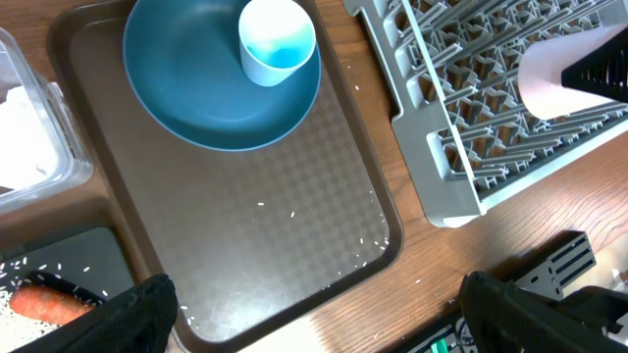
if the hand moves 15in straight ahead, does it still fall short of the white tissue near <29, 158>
Nope.
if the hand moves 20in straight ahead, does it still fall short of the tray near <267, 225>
Nope.
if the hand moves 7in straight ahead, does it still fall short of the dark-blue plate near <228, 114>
Yep.
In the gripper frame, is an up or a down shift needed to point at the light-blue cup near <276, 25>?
Up.
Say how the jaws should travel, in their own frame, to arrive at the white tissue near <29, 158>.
0.265m left; 0.041m down; 0.199m forward.
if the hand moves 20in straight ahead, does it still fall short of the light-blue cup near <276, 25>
Nope.
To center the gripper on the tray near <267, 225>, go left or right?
Left.
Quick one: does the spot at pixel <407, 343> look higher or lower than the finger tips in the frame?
Lower.
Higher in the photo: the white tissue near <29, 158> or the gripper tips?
The white tissue near <29, 158>.
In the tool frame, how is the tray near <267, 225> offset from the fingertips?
0.059m left; 0.149m down; 0.249m forward.
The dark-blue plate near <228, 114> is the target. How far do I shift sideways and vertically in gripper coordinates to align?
0.104m left; 0.027m down.
